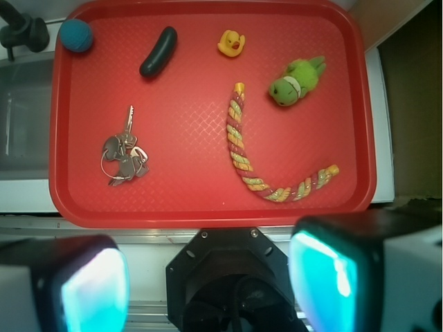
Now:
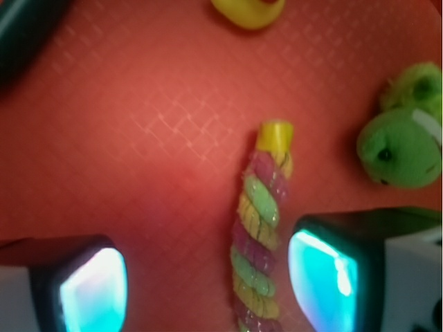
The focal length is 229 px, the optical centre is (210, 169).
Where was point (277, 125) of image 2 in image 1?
[238, 83]
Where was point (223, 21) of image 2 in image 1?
[223, 55]
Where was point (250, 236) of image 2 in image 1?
[232, 118]
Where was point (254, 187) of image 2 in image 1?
[232, 102]
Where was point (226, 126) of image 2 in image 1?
[225, 87]
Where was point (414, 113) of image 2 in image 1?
[285, 76]
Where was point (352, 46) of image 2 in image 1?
[272, 59]
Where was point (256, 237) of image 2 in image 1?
[233, 117]
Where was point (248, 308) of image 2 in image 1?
[232, 142]
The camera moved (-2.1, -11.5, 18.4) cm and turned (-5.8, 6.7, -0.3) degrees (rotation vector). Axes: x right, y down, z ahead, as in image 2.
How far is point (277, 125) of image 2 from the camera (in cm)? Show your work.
Same point in image 1: (238, 83)
Lens distortion: small
With the camera's turn undone = (238, 83) rotated by (5.8, -6.7, 0.3) degrees = (212, 56)
Shift in y = 56 − 125 = -69 px
Pixels from centre = 56 − 169 = -113 px
Depth = (focal length × move down − pixels from centre × move ahead) ÷ shift = (229 × (-11.5) − (-113) × 18.4) ÷ (-69) = (-2633.5 − (-2079.2)) ÷ (-69) = -554.3 ÷ (-69) = 8.0 cm
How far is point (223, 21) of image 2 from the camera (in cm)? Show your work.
Same point in image 1: (223, 55)
Lens distortion: too large to triangulate
Depth by eye ≈ 9.5 cm
